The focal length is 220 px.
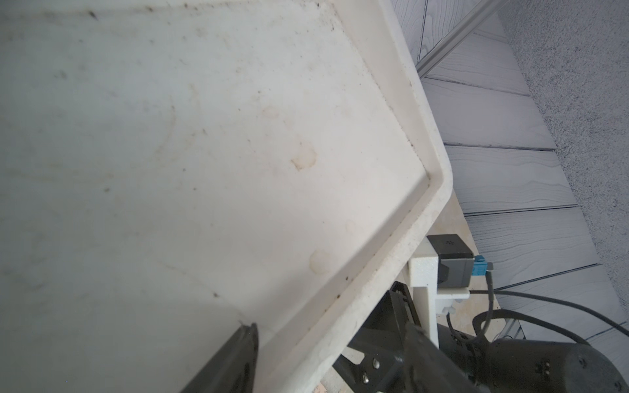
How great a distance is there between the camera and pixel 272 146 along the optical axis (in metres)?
0.115

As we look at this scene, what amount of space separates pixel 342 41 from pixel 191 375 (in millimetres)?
190

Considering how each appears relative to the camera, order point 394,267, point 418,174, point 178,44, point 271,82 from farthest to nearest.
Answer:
point 418,174, point 394,267, point 271,82, point 178,44

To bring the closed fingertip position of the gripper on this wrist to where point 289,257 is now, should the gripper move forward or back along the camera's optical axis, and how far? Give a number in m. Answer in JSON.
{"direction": "forward", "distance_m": 0.019}

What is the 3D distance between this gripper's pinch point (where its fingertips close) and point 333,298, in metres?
0.030

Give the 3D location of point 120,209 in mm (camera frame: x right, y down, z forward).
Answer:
(-75, 1, 81)

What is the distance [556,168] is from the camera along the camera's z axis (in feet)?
1.611

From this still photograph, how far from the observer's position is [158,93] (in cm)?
9.0

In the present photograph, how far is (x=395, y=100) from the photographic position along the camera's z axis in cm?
16.4

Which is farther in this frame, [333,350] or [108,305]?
[333,350]

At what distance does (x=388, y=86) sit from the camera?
0.530 feet

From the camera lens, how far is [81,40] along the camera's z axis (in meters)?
0.080

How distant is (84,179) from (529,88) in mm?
730

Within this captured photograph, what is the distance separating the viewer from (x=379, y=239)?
0.145 metres

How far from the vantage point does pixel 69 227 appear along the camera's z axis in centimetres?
7.5

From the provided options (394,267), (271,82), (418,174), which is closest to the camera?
(271,82)

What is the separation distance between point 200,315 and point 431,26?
2.236 feet

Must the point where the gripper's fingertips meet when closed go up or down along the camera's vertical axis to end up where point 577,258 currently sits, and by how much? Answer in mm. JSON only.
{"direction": "down", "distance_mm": 58}

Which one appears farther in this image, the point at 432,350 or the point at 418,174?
the point at 418,174

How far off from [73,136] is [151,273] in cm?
5.2

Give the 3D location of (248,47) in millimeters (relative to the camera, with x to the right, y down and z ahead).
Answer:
(-38, -77, 113)

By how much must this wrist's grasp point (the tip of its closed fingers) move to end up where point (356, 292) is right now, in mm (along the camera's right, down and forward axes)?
(20, -5, 30)

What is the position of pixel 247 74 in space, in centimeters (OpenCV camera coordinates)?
(-3.8, -6.3, 11.1)

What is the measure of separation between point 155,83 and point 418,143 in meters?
0.164

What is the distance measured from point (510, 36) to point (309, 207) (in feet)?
2.209

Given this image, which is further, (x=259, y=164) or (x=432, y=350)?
(x=259, y=164)

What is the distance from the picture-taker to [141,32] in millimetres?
89
